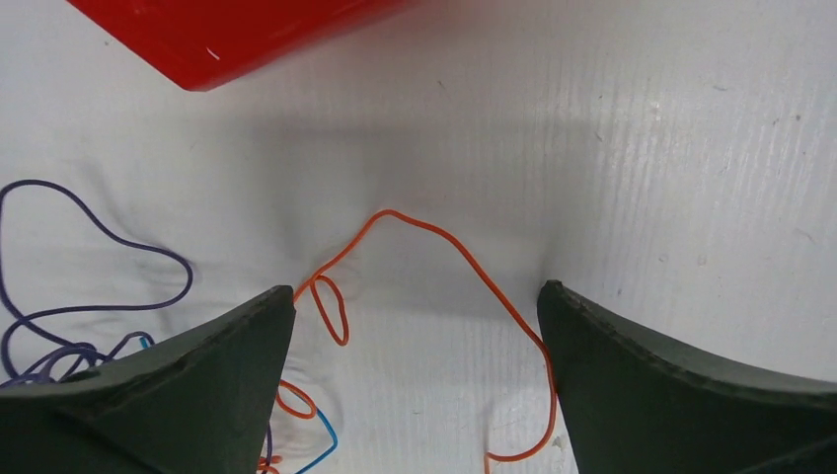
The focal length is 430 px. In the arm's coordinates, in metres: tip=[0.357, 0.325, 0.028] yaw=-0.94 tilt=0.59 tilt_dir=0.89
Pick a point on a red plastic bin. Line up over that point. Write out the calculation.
Red plastic bin: at (207, 39)
Spot straight below the gripper: (415, 280)
Offset right in the picture ≈ -0.046 m
Offset up in the picture ≈ 0.077 m
Picture right, in the arm's axes = (cos(yaw), sin(yaw)) = (cos(-0.94), sin(-0.94)) = (0.590, -0.808)
Picture up, in the arm's axes = (-sin(yaw), cos(yaw)) = (0.808, 0.590)
Move = offset right × picture right + offset up × picture up = -0.046 × (0.590, -0.808) + 0.077 × (0.808, 0.590) = (0.035, 0.083) m
New position = tip + move = (0.357, 0.325) + (0.035, 0.083) = (0.392, 0.408) m
Length of the move = √(0.035² + 0.083²) = 0.090 m
Lined up to begin with (within 0.02 m)? 0.090 ≥ 0.02, so no
